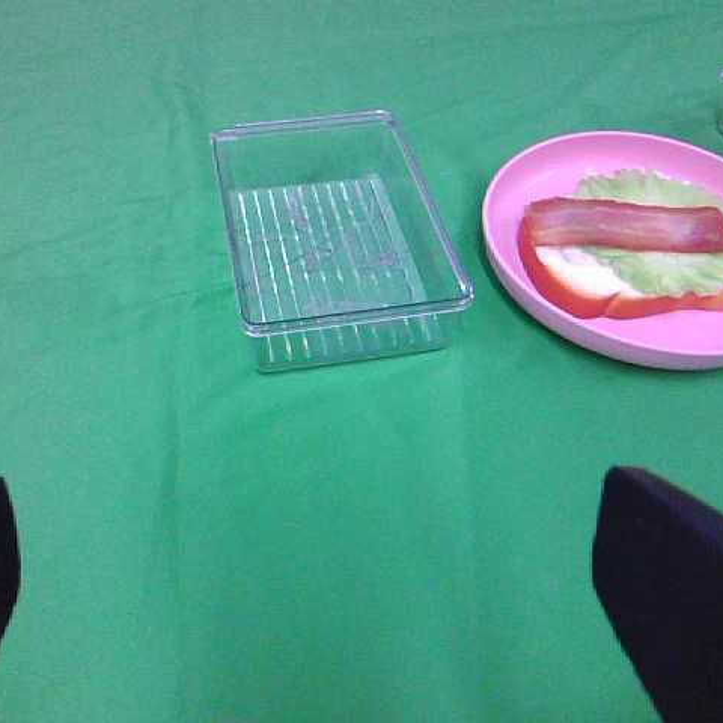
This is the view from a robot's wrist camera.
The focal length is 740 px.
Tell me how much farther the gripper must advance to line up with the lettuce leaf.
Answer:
~34.1 cm
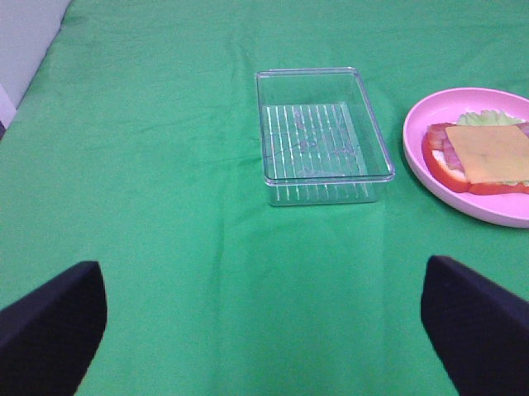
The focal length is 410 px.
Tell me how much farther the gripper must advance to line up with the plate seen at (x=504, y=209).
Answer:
~29.2 cm
